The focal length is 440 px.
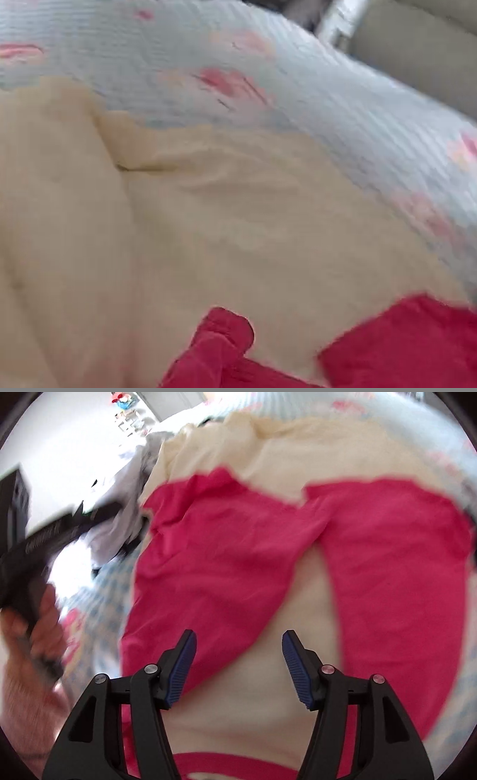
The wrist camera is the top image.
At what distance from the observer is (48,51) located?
61.1 centimetres

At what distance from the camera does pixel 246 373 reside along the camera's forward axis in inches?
9.09

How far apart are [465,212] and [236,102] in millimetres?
387

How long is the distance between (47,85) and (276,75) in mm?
535

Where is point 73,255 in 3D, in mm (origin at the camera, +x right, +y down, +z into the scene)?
(-93, 33, 231)

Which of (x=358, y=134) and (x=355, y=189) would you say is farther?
(x=358, y=134)

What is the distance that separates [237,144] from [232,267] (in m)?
0.240

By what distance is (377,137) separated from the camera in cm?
73.7

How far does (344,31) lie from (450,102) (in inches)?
20.39

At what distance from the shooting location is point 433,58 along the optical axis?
116.7 cm

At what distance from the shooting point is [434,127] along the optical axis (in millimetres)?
818

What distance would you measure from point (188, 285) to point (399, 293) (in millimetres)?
212

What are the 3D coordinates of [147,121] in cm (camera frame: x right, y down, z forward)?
(-10.4, -8.8, 51.1)

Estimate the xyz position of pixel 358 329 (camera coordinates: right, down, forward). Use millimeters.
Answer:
(97, 99, 321)

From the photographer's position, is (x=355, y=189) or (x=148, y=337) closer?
(x=148, y=337)

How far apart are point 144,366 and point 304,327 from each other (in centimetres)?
12.5

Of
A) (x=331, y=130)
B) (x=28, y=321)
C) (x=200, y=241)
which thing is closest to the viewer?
(x=28, y=321)

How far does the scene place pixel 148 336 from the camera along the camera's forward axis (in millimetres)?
251

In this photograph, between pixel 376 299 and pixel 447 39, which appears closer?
pixel 376 299

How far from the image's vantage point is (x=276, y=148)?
57.4cm

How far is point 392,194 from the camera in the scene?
0.594m

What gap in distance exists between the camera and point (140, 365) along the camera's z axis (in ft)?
0.758

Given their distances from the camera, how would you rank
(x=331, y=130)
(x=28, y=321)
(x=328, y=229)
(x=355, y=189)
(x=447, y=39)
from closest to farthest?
(x=28, y=321) → (x=328, y=229) → (x=355, y=189) → (x=331, y=130) → (x=447, y=39)
